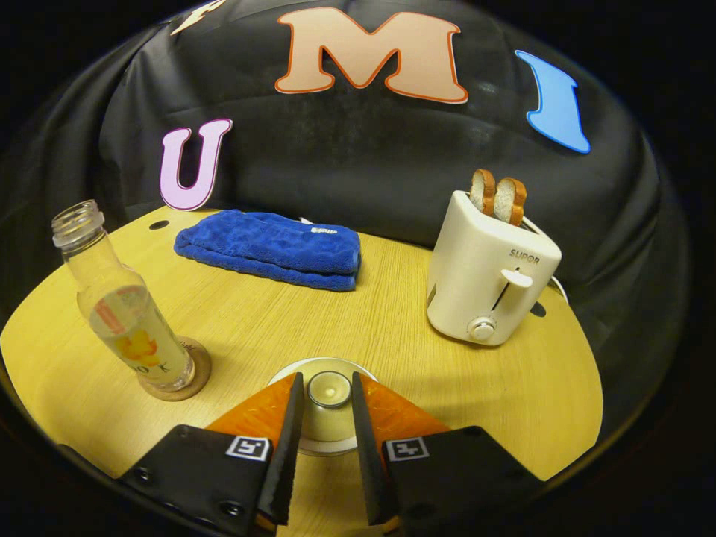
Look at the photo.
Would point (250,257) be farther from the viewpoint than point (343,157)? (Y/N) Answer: N.
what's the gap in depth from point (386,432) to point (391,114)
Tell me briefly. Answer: About 28.4 cm further away.
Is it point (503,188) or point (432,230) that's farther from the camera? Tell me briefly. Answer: Point (432,230), by depth.
